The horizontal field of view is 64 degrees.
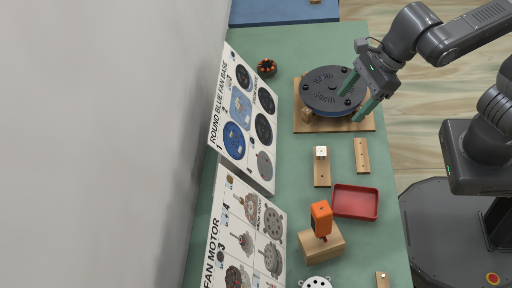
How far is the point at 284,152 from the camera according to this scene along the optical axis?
1.333 meters

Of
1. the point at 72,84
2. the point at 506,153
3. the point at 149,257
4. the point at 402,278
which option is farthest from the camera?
the point at 506,153

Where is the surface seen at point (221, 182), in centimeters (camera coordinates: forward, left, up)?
(98.3, 8.3, -9.3)

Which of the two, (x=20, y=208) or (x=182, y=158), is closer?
(x=20, y=208)

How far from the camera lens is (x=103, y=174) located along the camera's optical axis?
699 millimetres

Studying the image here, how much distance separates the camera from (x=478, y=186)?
1211mm

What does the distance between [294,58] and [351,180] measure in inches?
23.81

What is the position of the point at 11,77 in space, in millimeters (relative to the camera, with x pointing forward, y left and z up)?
(488, 293, 80)

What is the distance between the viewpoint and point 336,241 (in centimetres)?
104.8

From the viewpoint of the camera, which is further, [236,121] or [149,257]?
[236,121]

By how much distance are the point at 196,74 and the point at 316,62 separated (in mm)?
524

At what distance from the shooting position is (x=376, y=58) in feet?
2.832

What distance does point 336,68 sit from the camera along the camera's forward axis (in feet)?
4.705

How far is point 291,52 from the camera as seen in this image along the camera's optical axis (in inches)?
64.64

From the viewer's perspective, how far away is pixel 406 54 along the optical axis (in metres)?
0.833

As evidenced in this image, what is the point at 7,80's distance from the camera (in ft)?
1.580

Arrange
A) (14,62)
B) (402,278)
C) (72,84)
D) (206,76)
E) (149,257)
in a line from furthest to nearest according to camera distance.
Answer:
(206,76), (402,278), (149,257), (72,84), (14,62)

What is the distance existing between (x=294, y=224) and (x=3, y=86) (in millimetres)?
856

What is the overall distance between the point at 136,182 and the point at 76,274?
0.249m

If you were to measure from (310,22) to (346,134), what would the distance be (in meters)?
0.660

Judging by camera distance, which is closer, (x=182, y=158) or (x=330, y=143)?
(x=182, y=158)

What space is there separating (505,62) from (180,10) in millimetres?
862

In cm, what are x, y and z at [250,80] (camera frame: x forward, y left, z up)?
(135.7, 1.8, 21.1)
